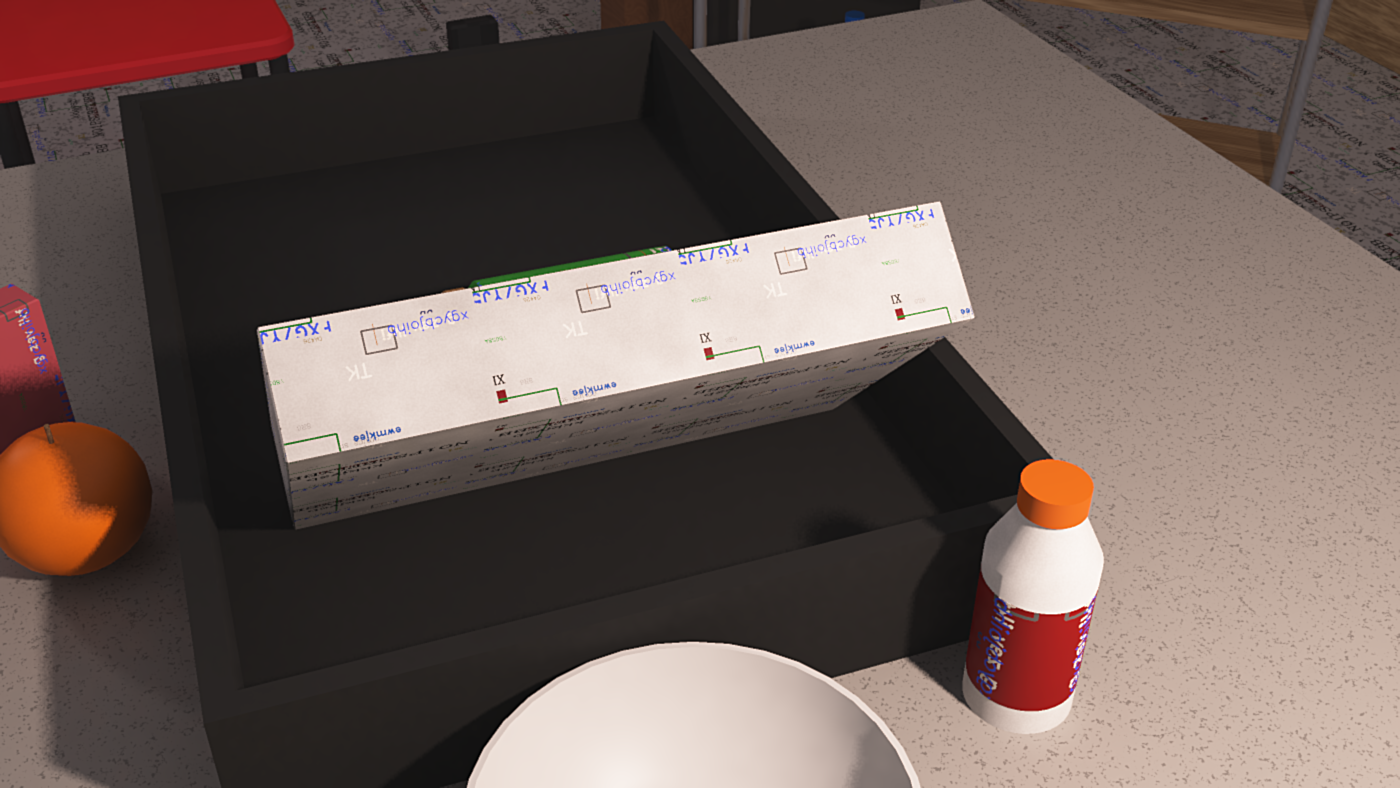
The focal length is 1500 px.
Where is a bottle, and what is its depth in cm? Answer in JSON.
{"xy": [1034, 602], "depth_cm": 63.5}
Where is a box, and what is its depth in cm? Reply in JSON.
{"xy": [600, 360], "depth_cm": 63.9}
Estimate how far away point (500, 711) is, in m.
0.642
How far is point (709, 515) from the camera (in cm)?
79.8
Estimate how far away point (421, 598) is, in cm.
74.6
